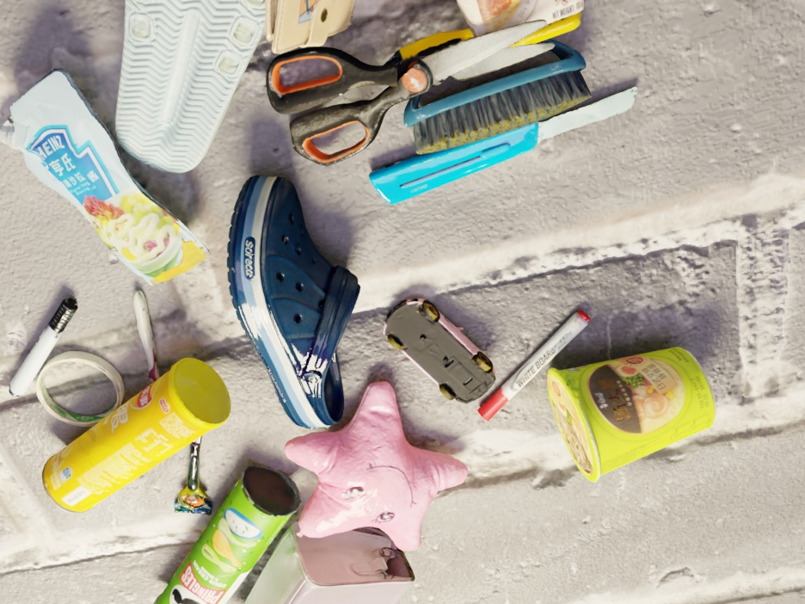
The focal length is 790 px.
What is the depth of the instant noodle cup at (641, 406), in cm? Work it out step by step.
Opposite edges: (559, 432), (700, 366)
Actual size across the view ≈ 14.6 cm
Size in the image = √((700 - 559)² + (432 - 366)²) = 156 px
Distance from the camera = focal length · actual size / size in the image = 790 · 14.6 / 156 = 73.9 cm
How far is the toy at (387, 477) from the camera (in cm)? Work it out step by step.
Opposite edges: (293, 463), (464, 463)
Actual size across the view ≈ 17.5 cm
Size in the image = 464 - 293 = 171 px
Distance from the camera = focal length · actual size / size in the image = 790 · 17.5 / 171 = 80.8 cm
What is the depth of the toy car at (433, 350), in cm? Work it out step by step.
Opposite edges: (394, 306), (485, 393)
Actual size across the view ≈ 12.0 cm
Size in the image = √((485 - 394)² + (393 - 306)²) = 126 px
Distance from the camera = focal length · actual size / size in the image = 790 · 12.0 / 126 = 75.2 cm
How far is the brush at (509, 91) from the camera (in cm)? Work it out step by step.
Opposite edges: (414, 136), (585, 65)
Actual size across the view ≈ 14.5 cm
Size in the image = √((585 - 414)² + (136 - 65)²) = 185 px
Distance from the camera = focal length · actual size / size in the image = 790 · 14.5 / 185 = 61.9 cm
